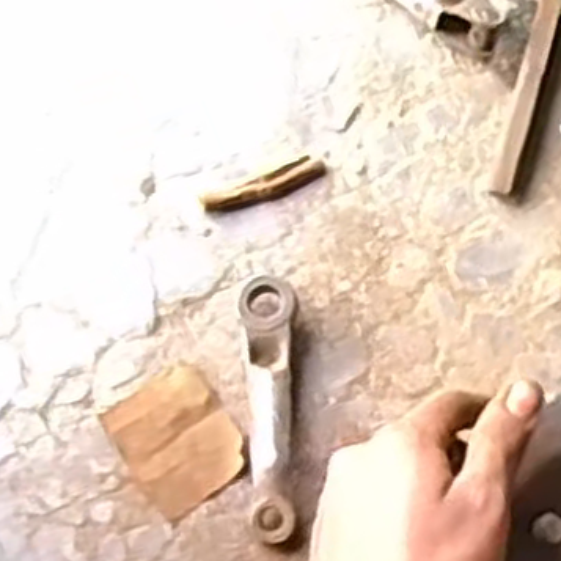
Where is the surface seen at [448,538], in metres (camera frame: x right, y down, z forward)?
(0.062, 0.095, 0.408)

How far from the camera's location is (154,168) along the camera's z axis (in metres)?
0.90

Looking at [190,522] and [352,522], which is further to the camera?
[190,522]

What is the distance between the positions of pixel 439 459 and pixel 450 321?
0.40 m

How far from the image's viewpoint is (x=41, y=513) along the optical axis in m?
0.77

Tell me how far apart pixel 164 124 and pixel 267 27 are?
0.454 ft

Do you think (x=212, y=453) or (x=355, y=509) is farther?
(x=212, y=453)

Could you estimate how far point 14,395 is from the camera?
0.81m

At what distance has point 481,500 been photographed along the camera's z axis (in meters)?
0.42

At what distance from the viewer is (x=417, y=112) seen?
923 millimetres

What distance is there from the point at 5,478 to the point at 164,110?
32.4 centimetres

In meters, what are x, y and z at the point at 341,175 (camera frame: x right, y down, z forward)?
(0.050, -0.086, 0.892)

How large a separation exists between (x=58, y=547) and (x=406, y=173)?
38.9 centimetres

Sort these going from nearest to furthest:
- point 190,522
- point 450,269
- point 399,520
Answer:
point 399,520
point 190,522
point 450,269

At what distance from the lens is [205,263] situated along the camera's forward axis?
0.86 m

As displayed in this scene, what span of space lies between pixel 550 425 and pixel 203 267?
430 mm

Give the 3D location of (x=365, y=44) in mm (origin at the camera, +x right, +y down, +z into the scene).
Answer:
(74, -206, 950)

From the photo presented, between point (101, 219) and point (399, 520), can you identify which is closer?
point (399, 520)

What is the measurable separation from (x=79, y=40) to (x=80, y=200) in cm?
16.4

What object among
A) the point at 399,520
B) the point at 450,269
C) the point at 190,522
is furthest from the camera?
the point at 450,269

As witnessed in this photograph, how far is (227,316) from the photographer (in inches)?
32.63

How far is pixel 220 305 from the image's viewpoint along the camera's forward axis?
0.84 metres

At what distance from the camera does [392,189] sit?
88.2cm
